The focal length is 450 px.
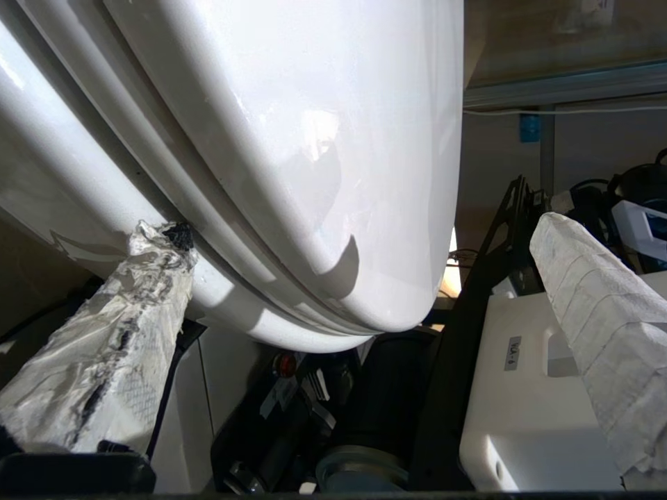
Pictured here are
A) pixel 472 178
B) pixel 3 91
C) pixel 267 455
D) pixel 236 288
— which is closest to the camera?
pixel 3 91

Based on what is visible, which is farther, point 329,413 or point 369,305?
point 329,413

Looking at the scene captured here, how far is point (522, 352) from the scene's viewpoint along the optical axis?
1.198ft

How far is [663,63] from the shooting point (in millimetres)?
1088

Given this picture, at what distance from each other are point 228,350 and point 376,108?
0.312 m

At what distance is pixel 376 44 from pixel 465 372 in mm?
288

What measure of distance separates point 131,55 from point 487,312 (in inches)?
15.56

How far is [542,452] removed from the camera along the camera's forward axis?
0.313 metres

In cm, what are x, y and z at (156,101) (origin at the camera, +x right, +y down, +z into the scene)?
(-3.9, -3.3, 9.8)

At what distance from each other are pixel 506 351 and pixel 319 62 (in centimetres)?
31.2

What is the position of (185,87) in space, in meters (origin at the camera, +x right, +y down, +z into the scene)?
(-0.031, -0.034, 0.094)

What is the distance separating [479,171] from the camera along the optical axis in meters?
1.325

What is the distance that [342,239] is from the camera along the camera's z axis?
0.527 feet

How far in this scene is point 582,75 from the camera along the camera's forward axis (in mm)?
1139

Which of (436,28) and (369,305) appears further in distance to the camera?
(436,28)

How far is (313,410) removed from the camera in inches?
24.99

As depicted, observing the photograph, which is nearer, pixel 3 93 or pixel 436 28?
pixel 3 93

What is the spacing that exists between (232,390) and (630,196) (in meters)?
0.544

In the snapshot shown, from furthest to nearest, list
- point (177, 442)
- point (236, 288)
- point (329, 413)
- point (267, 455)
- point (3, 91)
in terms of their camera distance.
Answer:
point (329, 413) → point (267, 455) → point (177, 442) → point (236, 288) → point (3, 91)

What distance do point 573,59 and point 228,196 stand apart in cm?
131.5

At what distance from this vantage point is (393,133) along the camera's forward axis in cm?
20.5

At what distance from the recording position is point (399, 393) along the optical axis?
448 millimetres

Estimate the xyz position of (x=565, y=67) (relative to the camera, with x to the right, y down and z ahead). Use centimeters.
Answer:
(60.1, -47.4, 117.9)
